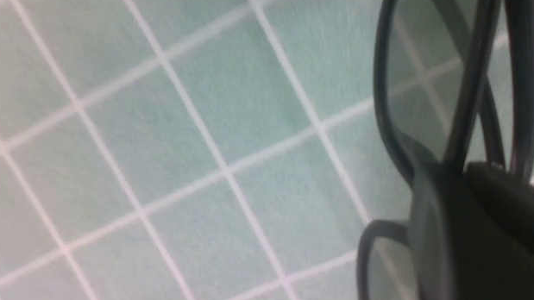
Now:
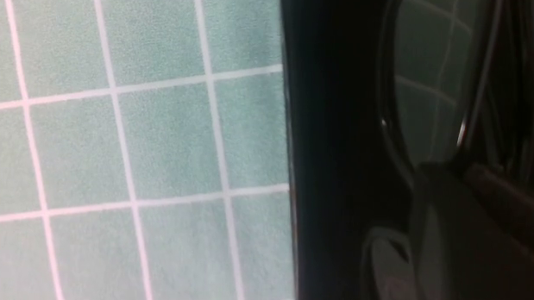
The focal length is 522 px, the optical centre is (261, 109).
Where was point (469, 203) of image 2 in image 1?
on the gripper
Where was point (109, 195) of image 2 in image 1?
out of view
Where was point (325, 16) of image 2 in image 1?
out of view
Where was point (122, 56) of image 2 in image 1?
out of view
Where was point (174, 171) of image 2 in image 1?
out of view
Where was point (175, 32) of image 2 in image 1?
out of view
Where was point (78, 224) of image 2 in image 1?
out of view
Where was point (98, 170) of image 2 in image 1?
out of view
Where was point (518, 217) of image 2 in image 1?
on the gripper
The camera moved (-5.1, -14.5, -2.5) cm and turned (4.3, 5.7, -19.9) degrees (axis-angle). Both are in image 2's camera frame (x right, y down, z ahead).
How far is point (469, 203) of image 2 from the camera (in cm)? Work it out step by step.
Match in image 1: it moves with the camera, so can't triangulate
Estimated depth: about 9.8 cm
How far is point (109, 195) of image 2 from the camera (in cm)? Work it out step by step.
Match in image 1: out of view, so can't triangulate
Estimated depth: about 20.9 cm
